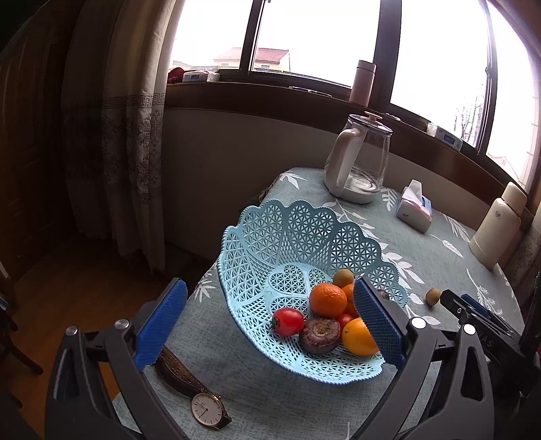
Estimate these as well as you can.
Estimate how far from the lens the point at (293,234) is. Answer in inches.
Roughly 10.5 in.
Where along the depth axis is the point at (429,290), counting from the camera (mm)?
I'd say 239 mm.
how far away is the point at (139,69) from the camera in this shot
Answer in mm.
The depth is 520 mm.
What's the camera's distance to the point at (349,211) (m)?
The point at (349,211) sits about 0.411 m away.
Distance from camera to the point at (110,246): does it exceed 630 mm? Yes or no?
yes
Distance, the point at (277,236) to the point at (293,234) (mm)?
Around 24 mm.
